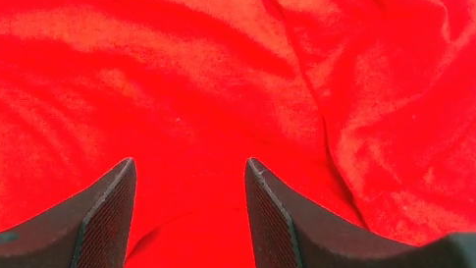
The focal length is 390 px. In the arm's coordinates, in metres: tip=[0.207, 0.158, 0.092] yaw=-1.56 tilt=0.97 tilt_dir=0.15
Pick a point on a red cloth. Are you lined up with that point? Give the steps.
Red cloth: pixel (308, 26)
Going straight down, the gripper lands at: (216, 162)
Error right in the image ≈ 0.051 m
Error up in the image ≈ 0.070 m
Image right, in the arm's axes = (cos(yaw), sin(yaw)) = (cos(-1.56), sin(-1.56)) = (0.011, -1.000)
Image up, in the arm's axes = (-sin(yaw), cos(yaw)) = (1.000, 0.011)
Move = error right · image right + error up · image up = 0.051 · (0.011, -1.000) + 0.070 · (1.000, 0.011) = (0.071, -0.050) m
New position = tip + move = (0.207, 0.158) + (0.071, -0.050) = (0.278, 0.108) m
Length of the move = √(0.071² + (-0.050)²) = 0.087 m
Lined up (within 0.02 m)? 0.087 ≥ 0.02, so no
